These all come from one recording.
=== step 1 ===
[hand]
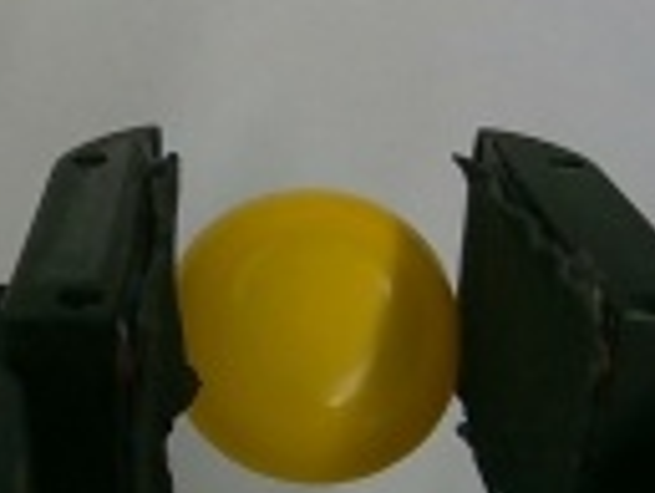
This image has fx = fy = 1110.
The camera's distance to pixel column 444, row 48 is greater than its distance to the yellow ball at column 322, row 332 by 13.0cm.
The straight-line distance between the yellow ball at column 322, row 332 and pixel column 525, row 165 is 2.3cm.
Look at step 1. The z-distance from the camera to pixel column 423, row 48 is 21.9cm.
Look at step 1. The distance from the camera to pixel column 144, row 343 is 7.9cm.
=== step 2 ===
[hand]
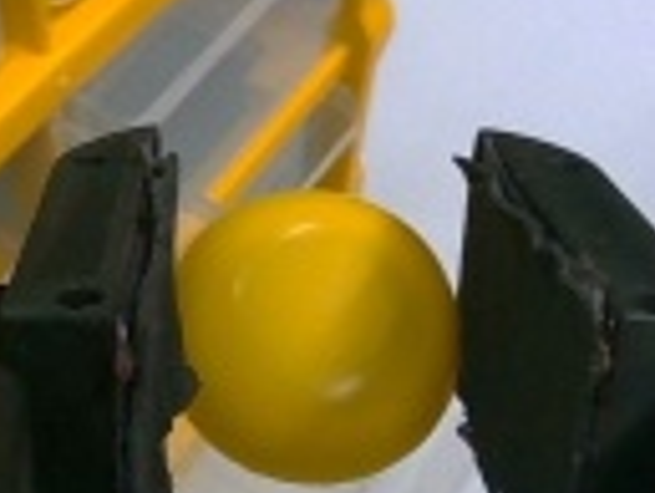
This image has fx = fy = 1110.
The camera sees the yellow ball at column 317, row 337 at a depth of 8.9cm.
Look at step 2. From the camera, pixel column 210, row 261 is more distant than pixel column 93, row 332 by 2.0cm.
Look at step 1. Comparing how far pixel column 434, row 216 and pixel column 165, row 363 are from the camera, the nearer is pixel column 165, row 363.
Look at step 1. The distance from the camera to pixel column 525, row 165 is 9.5cm.
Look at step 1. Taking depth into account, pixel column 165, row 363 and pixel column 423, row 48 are 14.5cm apart.
